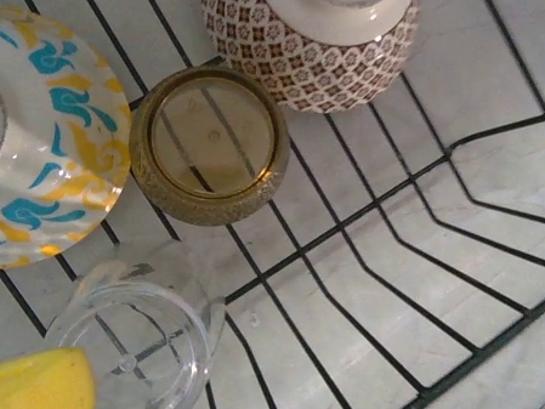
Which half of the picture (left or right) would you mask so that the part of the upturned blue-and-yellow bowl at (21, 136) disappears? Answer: left
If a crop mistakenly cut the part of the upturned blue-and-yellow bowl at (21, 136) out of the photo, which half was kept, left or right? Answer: right
